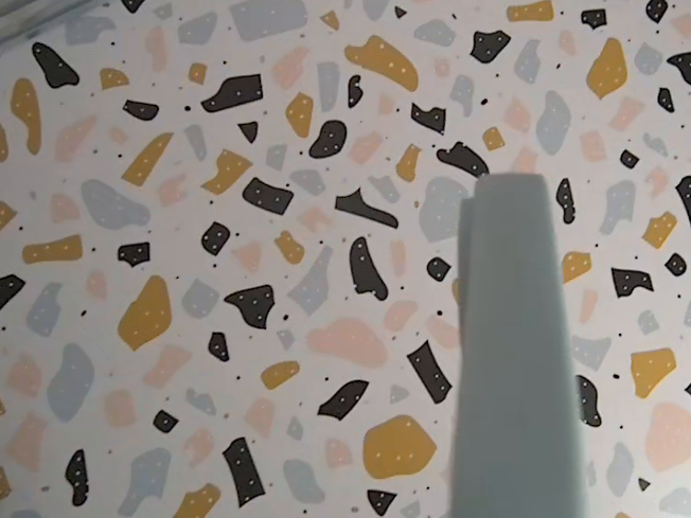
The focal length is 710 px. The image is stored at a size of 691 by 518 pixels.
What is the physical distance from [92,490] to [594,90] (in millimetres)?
575

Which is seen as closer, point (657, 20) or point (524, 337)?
point (524, 337)

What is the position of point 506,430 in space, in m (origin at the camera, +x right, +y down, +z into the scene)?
(0.016, 0.016, 0.068)

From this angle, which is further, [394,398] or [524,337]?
[394,398]

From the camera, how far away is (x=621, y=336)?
663mm

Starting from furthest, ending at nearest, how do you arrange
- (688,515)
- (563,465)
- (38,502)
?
(38,502), (688,515), (563,465)

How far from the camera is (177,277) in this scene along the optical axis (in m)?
0.700

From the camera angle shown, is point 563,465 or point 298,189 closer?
point 563,465

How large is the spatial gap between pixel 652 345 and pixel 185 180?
0.468m

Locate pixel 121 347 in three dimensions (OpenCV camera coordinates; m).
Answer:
(-0.186, 0.073, 0.697)

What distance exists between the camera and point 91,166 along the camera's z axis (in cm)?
71.7

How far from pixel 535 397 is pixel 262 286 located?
63.1 centimetres

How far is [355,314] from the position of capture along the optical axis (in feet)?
2.244

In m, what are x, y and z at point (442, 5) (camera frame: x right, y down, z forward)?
(0.101, -0.237, 0.706)

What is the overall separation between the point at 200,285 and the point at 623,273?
401 millimetres

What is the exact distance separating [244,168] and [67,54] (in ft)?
0.610

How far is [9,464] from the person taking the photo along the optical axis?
2.266 ft

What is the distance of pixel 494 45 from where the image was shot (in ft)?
2.299

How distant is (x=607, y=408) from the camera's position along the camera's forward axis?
25.75 inches

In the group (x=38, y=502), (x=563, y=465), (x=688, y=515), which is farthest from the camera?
(x=38, y=502)

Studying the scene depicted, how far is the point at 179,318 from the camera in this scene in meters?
0.696

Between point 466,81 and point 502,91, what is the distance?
0.037 meters

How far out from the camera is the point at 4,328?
707 millimetres
